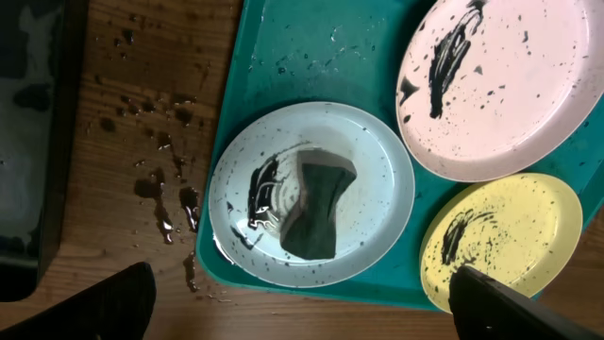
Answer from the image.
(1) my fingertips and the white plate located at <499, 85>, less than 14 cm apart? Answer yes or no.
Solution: No.
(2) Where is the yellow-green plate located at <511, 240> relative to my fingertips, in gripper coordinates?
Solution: Right: 24.1 cm, down: 15.5 cm, forward: 21.1 cm.
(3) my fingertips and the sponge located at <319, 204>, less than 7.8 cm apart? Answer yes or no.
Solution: No.
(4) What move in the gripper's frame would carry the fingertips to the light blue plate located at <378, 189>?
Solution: Right: 7.4 cm, down: 7.6 cm, forward: 19.1 cm.
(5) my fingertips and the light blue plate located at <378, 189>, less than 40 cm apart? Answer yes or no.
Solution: Yes.
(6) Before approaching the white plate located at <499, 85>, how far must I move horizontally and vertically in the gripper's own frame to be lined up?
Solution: Right: 17.3 cm, up: 2.2 cm.
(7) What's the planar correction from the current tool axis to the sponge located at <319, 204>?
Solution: Right: 1.4 cm, down: 6.6 cm.
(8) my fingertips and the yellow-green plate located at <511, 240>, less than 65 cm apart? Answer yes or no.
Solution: Yes.
